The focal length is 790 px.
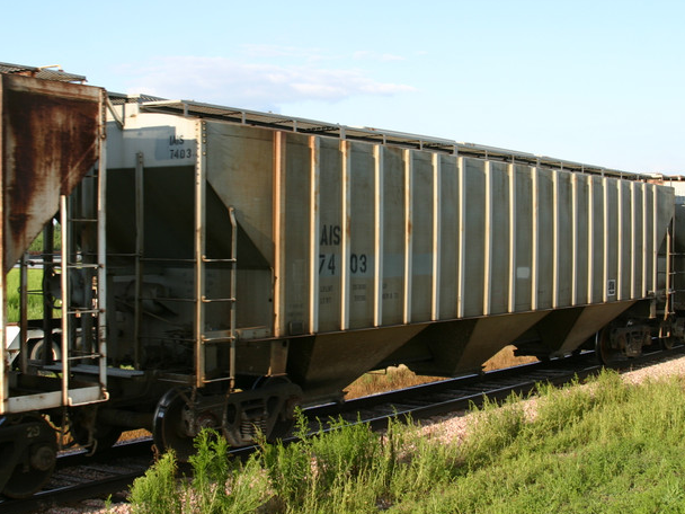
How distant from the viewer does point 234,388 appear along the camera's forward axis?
32.3ft

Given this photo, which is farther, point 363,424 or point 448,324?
point 448,324

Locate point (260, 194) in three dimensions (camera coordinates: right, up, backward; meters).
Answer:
(-0.91, 0.70, -8.78)

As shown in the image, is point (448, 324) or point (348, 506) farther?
point (448, 324)

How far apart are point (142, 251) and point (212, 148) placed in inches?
60.3

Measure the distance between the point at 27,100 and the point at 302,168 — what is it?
3432 millimetres

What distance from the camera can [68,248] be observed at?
23.6 ft

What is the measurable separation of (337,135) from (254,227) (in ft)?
8.47

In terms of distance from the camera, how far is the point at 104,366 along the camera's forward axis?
734 centimetres

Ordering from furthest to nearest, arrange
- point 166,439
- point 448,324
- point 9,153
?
1. point 448,324
2. point 166,439
3. point 9,153

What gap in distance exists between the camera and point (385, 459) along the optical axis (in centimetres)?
775

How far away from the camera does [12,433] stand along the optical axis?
6.96m

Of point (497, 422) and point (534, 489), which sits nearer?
point (534, 489)

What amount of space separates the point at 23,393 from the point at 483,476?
4.51 m

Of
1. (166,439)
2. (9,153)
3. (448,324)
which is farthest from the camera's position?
(448,324)

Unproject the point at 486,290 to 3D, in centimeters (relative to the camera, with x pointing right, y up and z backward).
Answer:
(224, -52, -1226)

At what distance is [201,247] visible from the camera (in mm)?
8157

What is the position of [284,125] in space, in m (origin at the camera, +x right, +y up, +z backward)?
(-0.75, 1.69, -10.09)

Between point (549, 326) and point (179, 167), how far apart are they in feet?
30.5

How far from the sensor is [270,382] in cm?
953

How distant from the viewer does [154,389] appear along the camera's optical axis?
8806 millimetres

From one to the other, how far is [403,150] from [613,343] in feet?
29.4

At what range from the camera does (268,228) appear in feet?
29.1
